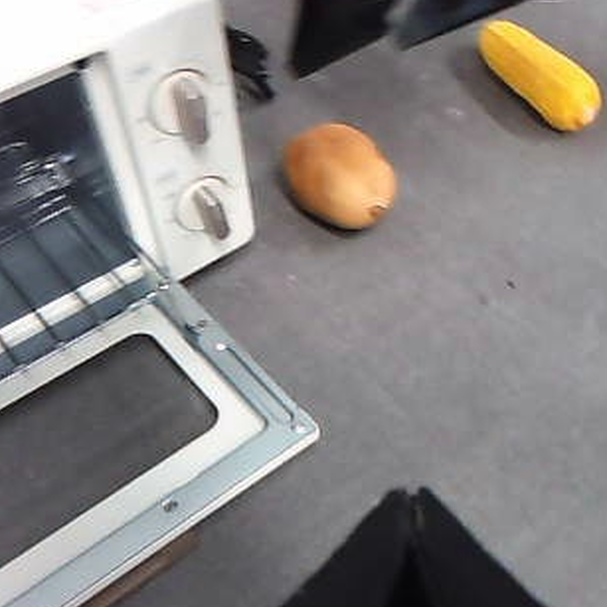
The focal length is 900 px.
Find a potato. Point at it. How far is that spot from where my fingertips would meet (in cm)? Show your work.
Where the fingertips would meet: at (415, 552), depth ~ 12.3 cm
Potato: at (337, 176), depth ~ 59.4 cm
Ahead = object depth - fingertip depth = 59.4 - 12.3 = 47.1 cm
Right of the fingertips ~ -4.8 cm
Down from the fingertips ~ -13.6 cm
Distance = sqrt(ahead**2 + right**2 + down**2) = sqrt(47.1**2 + (-4.8)**2 + (-13.6)**2) = 49.3 cm
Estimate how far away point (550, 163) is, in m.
0.682
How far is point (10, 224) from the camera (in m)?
0.575
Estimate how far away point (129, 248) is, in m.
0.557
